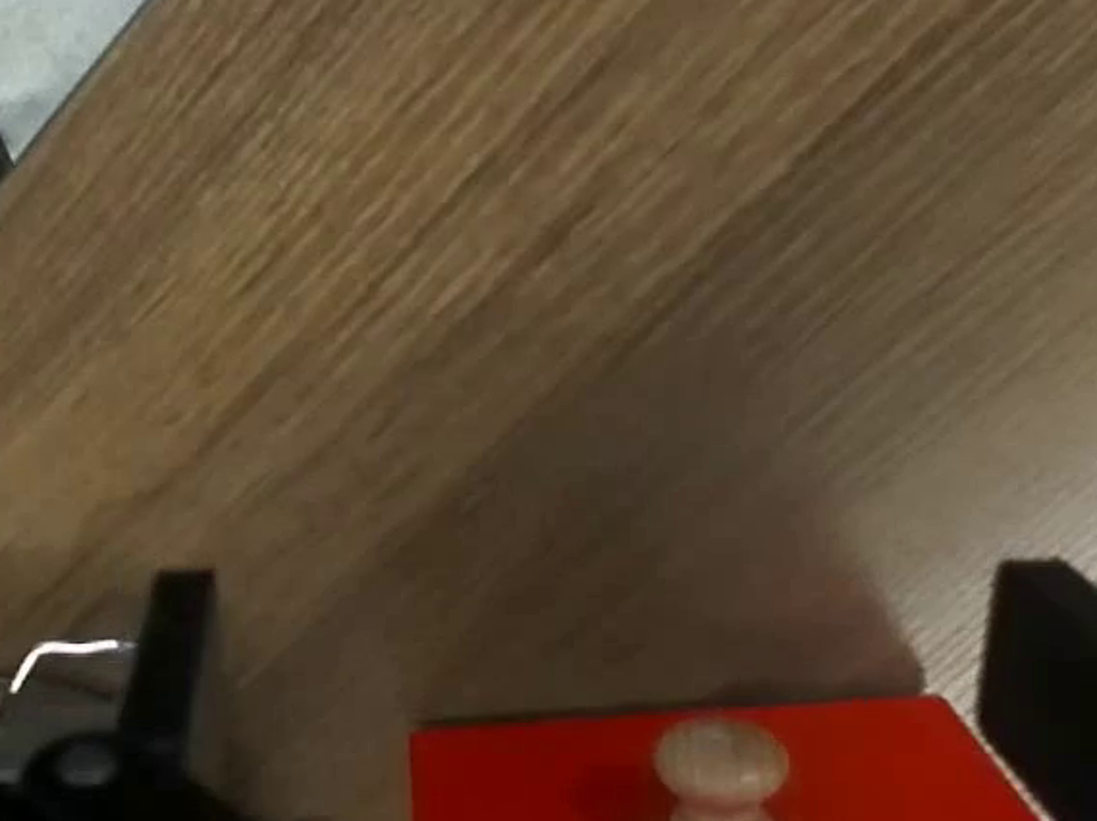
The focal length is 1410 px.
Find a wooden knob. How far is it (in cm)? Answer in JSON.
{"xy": [718, 756], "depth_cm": 28.2}
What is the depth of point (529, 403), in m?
0.288
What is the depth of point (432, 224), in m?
0.274
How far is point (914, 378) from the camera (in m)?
0.285
